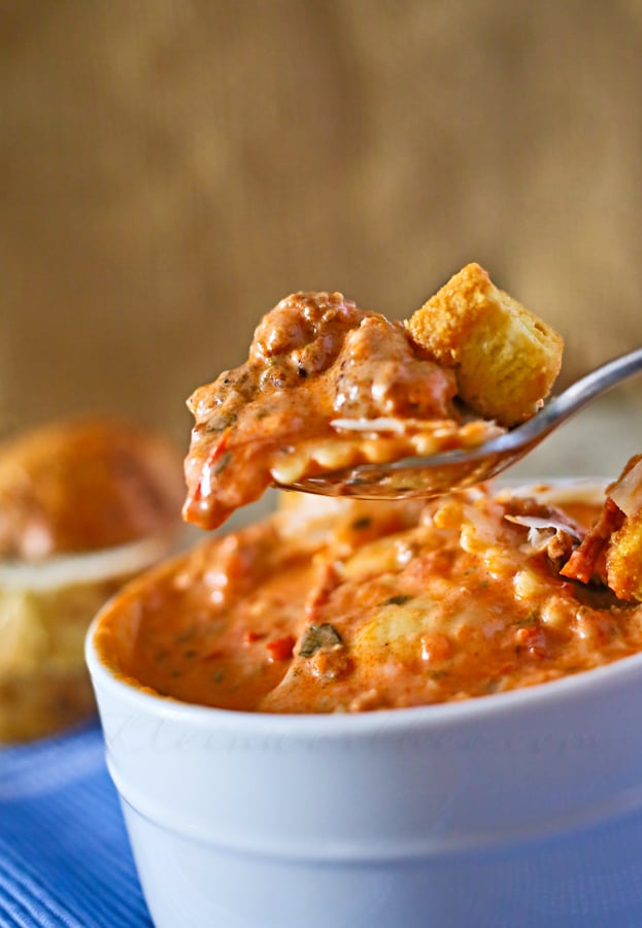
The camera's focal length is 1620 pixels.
The Euclidean distance from the spoonful of soup located at (381, 400) to the golden crouton located at (490, 346) measures 20 mm.
distance from the spot at (474, 659) to the spot at (417, 677) is roughly 8 mm
The spoonful of soup appears at a camera distance of 221 mm.
The z-distance from the camera to the golden crouton located at (490, 346) is 230 mm.
The Euclidean distance from the spot at (172, 739) to the spot at (213, 675) measures 27 mm.
The estimated depth of the spot at (172, 739) from the camera is 218 mm.
